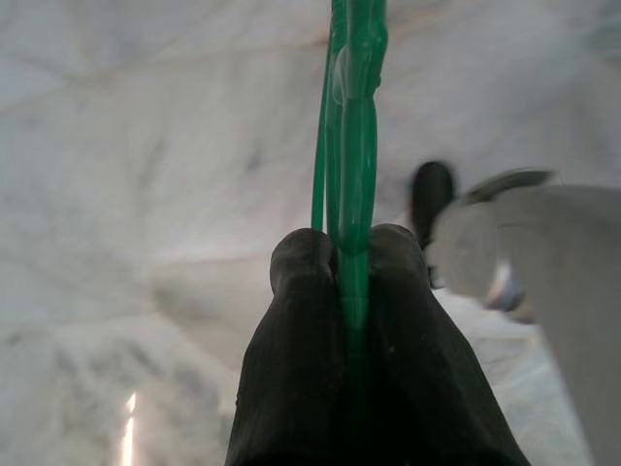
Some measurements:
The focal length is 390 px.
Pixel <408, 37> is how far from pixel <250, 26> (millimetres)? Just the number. 229
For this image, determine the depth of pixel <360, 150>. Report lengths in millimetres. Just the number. 66
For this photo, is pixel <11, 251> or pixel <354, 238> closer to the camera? pixel <354, 238>
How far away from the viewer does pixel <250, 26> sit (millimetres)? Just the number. 561
